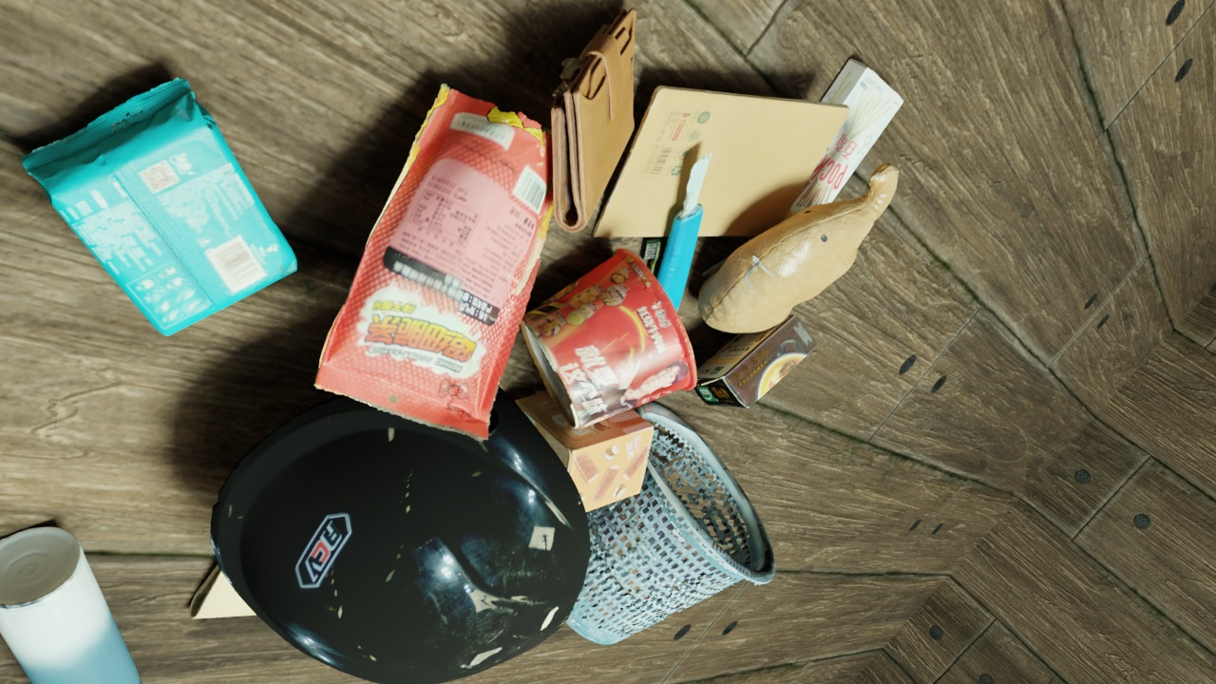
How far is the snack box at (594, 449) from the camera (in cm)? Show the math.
Endpoints: (543, 391), (615, 502)
Physical size ≈ 12.2 cm
Size in pixels = √((615 − 543)² + (502 − 391)²) = 132 px
Focal length ≈ 870 px
Depth = focal length × physical size ÷ size in pixels = 870 × 12.2 ÷ 132 = 80.4 cm
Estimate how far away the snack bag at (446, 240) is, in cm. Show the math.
Endpoints: (491, 103), (394, 414)
Physical size ≈ 21.1 cm
Size in pixels = √((491 − 394)² + (414 − 103)²) = 326 px
Depth = focal length × physical size ÷ size in pixels = 870 × 21.1 ÷ 326 = 56.3 cm
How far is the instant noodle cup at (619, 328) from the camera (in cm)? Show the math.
Endpoints: (616, 250), (682, 390)
Physical size ≈ 13.2 cm
Size in pixels = √((682 − 616)² + (390 − 250)²) = 155 px
Depth = focal length × physical size ÷ size in pixels = 870 × 13.2 ÷ 155 = 74.1 cm
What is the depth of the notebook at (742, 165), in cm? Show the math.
Endpoints: (593, 235), (847, 109)
Physical size ≈ 24.4 cm
Size in pixels = √((847 − 593)² + (235 − 109)²) = 284 px
Depth = focal length × physical size ÷ size in pixels = 870 × 24.4 ÷ 284 = 74.7 cm
